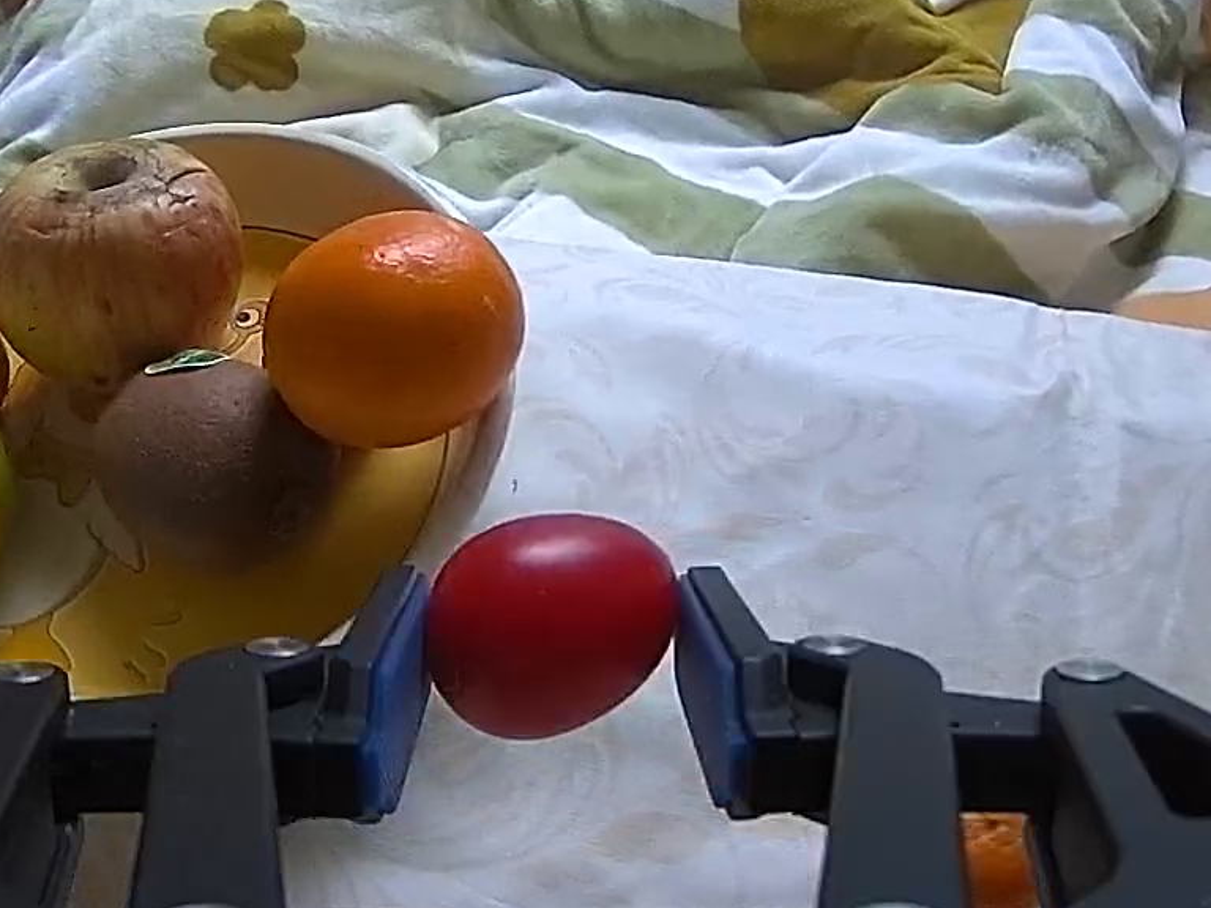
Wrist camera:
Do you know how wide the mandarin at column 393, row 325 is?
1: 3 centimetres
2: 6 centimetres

2

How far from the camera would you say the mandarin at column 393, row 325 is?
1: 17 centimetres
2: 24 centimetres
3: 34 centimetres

2

